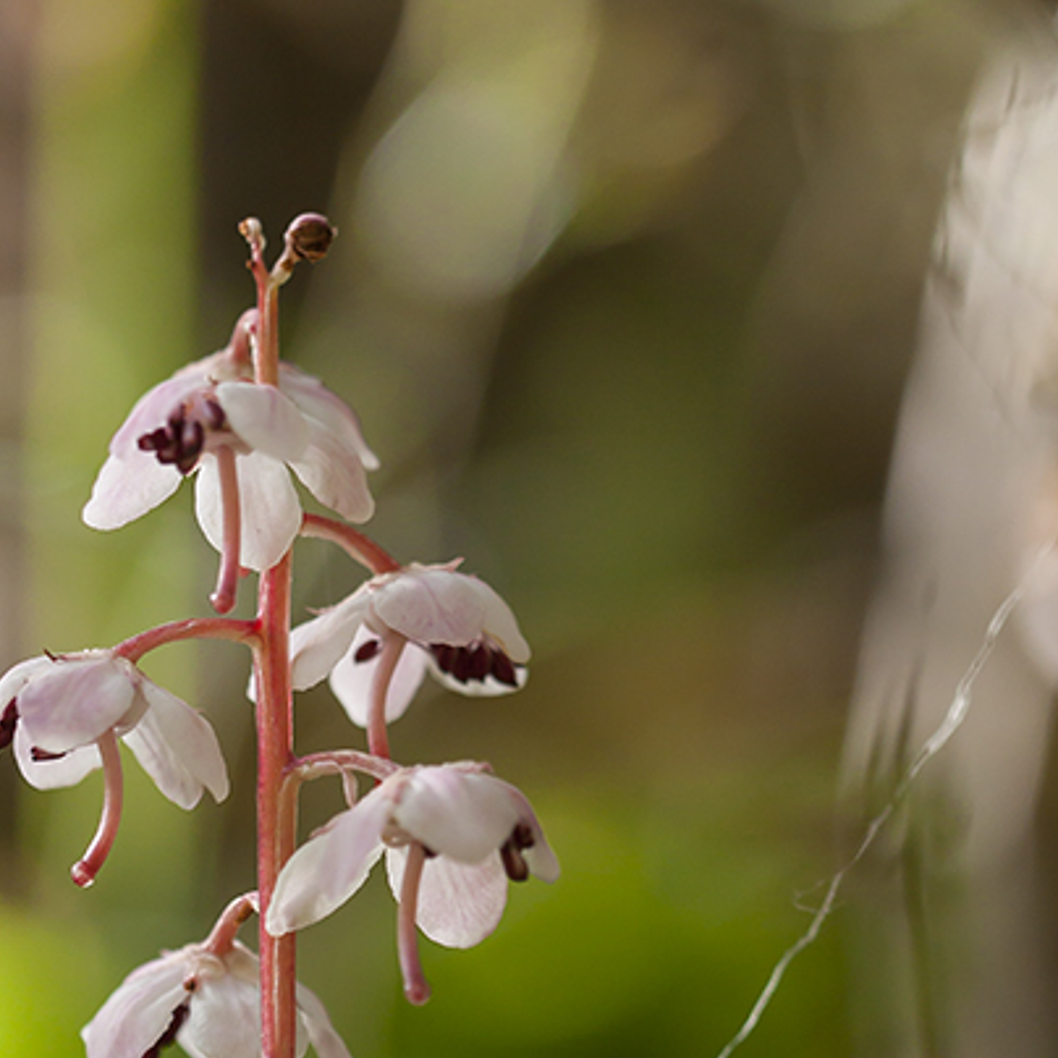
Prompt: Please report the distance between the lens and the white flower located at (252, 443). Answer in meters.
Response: 0.123 m.

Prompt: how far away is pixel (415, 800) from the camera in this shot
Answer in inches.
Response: 4.8 in.

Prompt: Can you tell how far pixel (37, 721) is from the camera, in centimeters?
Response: 12.7 cm.

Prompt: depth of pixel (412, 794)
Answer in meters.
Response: 0.121 m.

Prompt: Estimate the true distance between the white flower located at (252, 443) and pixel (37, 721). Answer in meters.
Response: 0.016 m.

